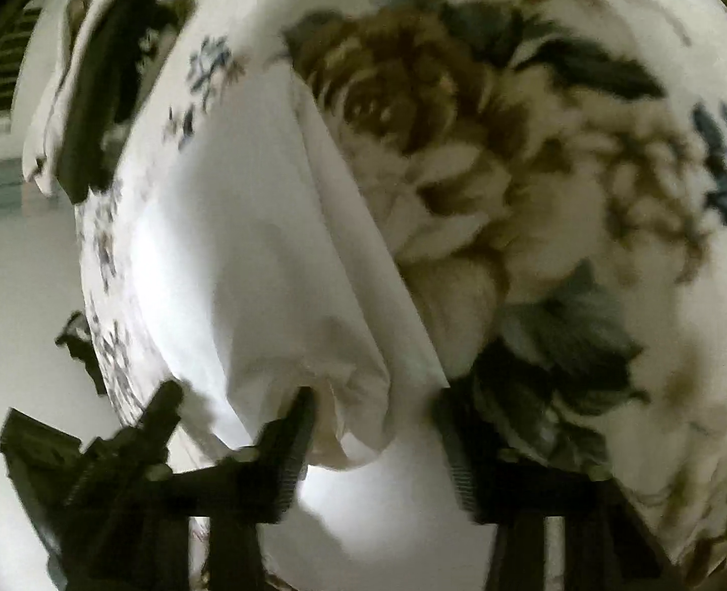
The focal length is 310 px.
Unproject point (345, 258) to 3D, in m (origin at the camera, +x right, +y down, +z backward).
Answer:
(-0.008, -0.017, -0.138)

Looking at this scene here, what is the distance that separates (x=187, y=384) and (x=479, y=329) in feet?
0.639

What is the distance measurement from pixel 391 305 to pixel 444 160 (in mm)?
69

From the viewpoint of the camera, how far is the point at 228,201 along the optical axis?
0.149m

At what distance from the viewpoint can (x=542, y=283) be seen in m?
0.110

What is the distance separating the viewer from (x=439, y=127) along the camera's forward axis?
125mm

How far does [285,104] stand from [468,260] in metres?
0.119

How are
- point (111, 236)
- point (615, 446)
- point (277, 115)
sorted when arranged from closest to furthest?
point (615, 446) → point (277, 115) → point (111, 236)

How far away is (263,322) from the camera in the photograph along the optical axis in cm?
14.6

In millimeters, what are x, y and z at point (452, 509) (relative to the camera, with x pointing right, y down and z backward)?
(44, 106, -124)

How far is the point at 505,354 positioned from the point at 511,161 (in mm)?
82

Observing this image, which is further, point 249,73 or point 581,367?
point 249,73

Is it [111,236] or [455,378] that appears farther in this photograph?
[111,236]

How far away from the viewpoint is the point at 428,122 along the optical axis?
0.127 meters

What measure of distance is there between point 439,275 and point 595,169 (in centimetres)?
8.3

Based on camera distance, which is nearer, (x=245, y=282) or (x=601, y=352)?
(x=601, y=352)

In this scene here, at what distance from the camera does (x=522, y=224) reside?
0.112 metres

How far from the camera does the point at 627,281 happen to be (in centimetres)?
8.9

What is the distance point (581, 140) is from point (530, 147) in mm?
23

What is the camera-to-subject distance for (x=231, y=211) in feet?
0.488

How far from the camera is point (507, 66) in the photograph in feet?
0.331

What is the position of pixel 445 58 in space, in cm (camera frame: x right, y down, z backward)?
(3.8, -11.6, -11.6)

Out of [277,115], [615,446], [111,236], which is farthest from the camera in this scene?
[111,236]
